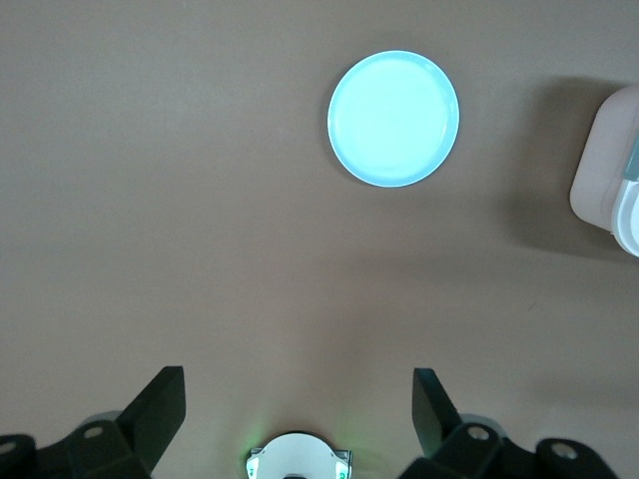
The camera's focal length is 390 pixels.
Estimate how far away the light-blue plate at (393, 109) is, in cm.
53.2
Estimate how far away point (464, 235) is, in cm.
60.8
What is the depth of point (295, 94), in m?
0.553
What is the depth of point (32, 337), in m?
0.656
